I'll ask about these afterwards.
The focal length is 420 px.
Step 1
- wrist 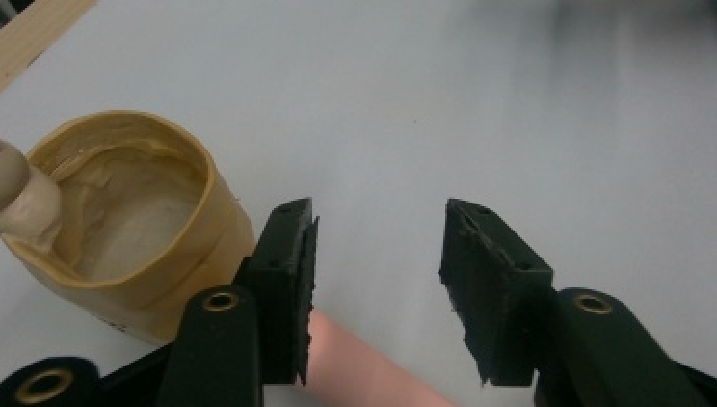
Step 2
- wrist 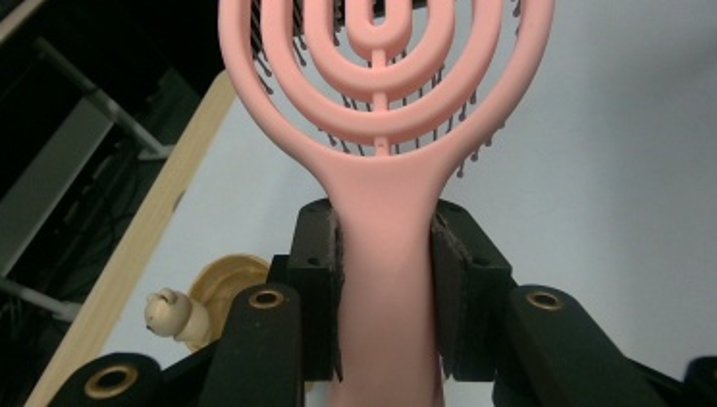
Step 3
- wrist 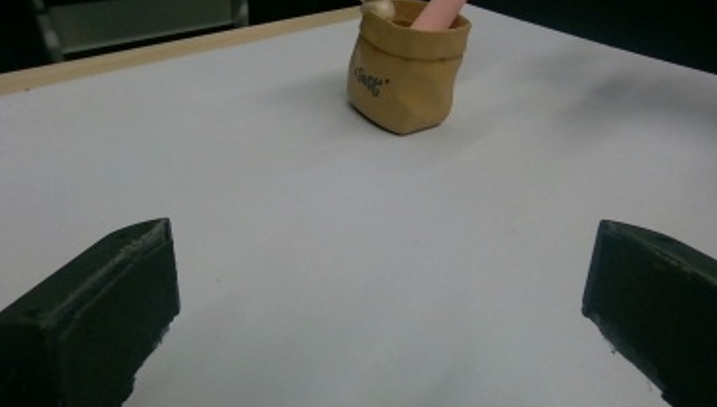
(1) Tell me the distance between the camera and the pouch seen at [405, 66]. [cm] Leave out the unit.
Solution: 28.2
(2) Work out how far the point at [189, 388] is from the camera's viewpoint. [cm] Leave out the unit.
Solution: 15.4
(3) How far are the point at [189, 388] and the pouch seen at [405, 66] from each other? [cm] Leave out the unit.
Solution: 22.7
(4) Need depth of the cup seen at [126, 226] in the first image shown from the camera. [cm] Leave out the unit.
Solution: 19.3
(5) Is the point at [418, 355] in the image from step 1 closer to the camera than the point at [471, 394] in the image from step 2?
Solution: yes
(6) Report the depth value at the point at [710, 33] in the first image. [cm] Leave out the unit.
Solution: 29.0
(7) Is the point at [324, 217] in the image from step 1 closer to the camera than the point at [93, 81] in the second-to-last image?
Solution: yes
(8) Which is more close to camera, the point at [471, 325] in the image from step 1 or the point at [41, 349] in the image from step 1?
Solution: point at [471, 325] in the image from step 1
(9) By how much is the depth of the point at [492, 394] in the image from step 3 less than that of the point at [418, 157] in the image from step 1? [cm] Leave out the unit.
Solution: 7.2
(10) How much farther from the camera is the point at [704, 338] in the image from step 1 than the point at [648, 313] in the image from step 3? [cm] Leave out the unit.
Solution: 10.9
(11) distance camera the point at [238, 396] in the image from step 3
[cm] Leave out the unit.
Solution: 15.4
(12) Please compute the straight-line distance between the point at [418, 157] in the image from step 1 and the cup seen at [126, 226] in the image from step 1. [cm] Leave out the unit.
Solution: 15.7
